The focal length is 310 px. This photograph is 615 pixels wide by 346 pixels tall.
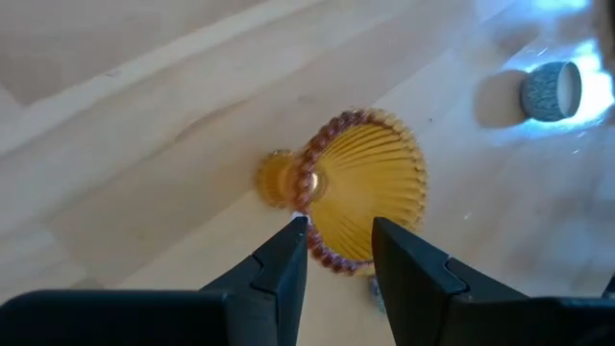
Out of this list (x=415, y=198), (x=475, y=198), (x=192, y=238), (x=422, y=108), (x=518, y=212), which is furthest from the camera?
(x=518, y=212)

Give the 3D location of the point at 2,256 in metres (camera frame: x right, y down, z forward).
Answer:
(-0.141, 0.037, 0.141)

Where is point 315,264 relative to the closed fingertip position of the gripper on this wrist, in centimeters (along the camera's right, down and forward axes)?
(-0.6, 4.5, 11.4)

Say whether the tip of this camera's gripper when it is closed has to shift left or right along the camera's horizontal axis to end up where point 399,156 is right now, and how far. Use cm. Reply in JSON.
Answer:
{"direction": "right", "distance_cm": 2.9}

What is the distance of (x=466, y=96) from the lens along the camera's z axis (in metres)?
0.294

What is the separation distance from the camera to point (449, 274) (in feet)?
0.214

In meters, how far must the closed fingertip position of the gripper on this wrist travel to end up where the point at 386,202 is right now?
0.042

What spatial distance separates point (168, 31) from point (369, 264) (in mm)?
159

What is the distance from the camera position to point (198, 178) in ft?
0.594

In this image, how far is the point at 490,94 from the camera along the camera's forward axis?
0.313 m

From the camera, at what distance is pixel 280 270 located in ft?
0.218

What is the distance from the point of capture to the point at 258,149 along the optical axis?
0.648ft

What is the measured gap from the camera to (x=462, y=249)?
0.306 metres

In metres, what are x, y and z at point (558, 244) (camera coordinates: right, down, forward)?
(0.325, 0.090, 0.403)

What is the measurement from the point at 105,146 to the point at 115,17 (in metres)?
0.066

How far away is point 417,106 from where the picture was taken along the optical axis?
0.264m

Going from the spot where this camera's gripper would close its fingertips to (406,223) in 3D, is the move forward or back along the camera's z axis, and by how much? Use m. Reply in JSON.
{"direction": "forward", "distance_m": 0.030}

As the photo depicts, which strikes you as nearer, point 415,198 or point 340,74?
point 415,198

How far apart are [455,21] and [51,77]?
30.4cm

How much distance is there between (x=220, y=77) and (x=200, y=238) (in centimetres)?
9.6

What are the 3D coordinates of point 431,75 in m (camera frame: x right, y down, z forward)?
(0.106, -0.088, 0.270)

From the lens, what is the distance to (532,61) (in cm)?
34.8

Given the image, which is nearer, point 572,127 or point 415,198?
point 415,198

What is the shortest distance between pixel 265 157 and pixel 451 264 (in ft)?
0.483

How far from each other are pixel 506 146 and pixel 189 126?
32.0 cm

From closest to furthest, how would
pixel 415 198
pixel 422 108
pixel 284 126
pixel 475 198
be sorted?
pixel 415 198
pixel 284 126
pixel 422 108
pixel 475 198

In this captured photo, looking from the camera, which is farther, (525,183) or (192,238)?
(525,183)
